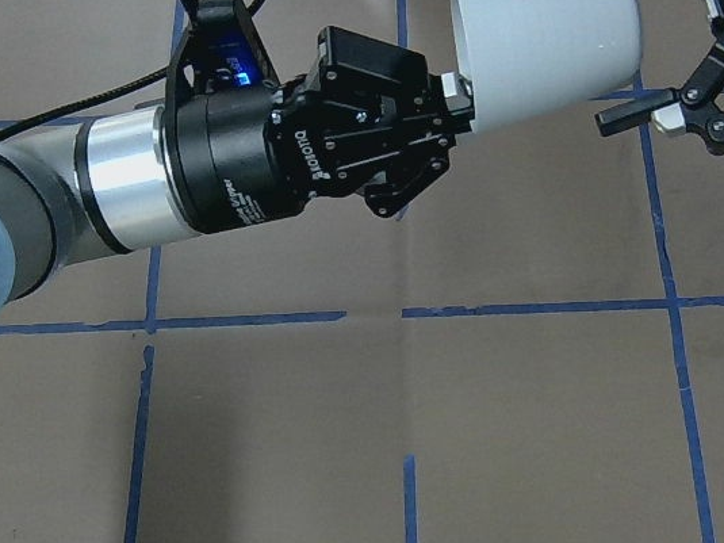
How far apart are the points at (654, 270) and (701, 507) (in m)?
0.226
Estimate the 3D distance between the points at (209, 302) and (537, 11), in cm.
53.7
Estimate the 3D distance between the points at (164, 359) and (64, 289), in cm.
13.0
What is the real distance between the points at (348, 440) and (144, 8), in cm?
54.9
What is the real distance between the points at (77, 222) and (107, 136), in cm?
4.9
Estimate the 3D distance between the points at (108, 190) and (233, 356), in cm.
38.8
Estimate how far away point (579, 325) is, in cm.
86.8
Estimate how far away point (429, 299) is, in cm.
89.1
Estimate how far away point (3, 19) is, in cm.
105.8
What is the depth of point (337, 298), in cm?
89.8
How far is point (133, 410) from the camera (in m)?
0.861
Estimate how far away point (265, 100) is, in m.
0.487
